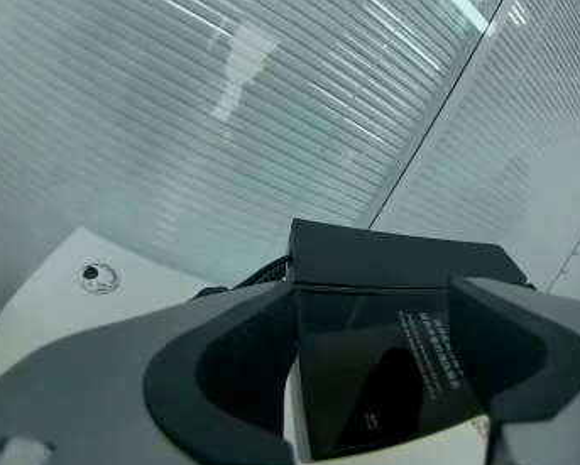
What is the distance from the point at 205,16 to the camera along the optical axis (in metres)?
0.33

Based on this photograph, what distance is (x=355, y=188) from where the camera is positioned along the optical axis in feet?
1.68

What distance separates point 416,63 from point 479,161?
11.96 inches

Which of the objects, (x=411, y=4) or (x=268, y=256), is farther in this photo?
(x=268, y=256)

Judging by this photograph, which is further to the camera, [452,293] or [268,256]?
[268,256]

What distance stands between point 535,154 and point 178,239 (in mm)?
940

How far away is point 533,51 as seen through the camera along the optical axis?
32.9 centimetres

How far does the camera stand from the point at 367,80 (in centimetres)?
39.2

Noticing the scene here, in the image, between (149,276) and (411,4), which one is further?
(149,276)

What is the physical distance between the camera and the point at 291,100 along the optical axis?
41.2 cm

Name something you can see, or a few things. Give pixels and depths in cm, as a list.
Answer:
- telephone (396, 262): 12.0 cm

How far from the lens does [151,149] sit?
1.464 ft

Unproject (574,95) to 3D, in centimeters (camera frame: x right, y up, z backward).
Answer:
(84.7, 36.9, -38.2)

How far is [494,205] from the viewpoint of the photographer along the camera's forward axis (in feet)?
1.85

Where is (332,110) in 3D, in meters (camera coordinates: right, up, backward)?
(0.069, 0.219, -0.424)

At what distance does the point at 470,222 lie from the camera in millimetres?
583

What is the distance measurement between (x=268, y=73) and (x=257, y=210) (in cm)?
25.9

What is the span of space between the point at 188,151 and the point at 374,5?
427mm
